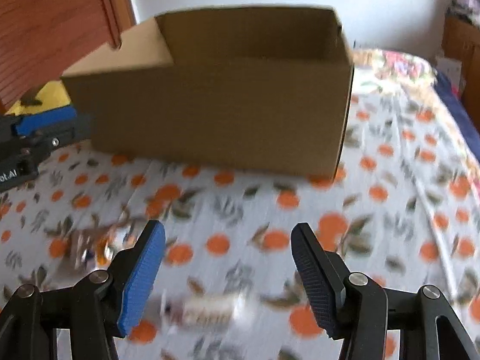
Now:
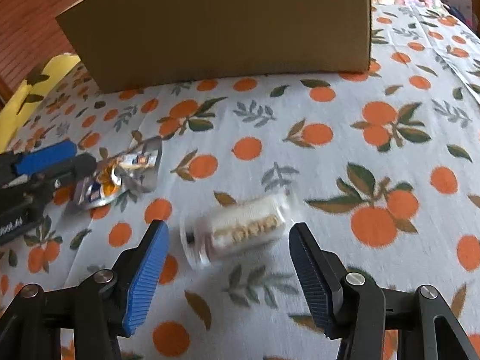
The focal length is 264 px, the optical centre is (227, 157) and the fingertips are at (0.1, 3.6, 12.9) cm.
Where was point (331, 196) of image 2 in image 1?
[278, 297]
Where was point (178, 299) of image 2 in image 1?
[155, 355]
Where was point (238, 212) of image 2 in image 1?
[204, 302]
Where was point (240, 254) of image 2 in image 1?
[203, 331]
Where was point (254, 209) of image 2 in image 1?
[217, 303]
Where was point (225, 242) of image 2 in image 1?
[192, 322]
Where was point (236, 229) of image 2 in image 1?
[201, 315]
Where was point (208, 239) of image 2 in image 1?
[179, 317]
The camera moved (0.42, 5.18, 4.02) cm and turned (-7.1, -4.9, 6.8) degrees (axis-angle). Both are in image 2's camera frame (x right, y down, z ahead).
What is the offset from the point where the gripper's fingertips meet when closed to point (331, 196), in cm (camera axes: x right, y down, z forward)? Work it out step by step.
Match in image 1: (278, 297)
Lens distortion: too large to triangulate
Depth ~ 13.9 cm
Right of the camera ~ 5.8 cm
Down from the camera ~ 2.2 cm
From the fingertips = (right, down, depth) - fingertips = (5.8, 2.2, 13.9) - (0.1, 3.6, 12.9) = (5.7, -1.4, 1.0) cm
If I closed now, would that point be between the fingertips? no
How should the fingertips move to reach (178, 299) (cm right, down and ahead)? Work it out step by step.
Match in image 1: (155, 355)
Lens distortion: too large to triangulate
Depth ~ 12.4 cm
Right of the camera ~ -2.6 cm
Down from the camera ~ 7.5 cm
From the fingertips = (right, down, depth) - fingertips = (-2.6, 7.5, 12.4) - (0.1, 3.6, 12.9) = (-2.7, 3.9, -0.5) cm
If I closed now, would that point be between the fingertips? no
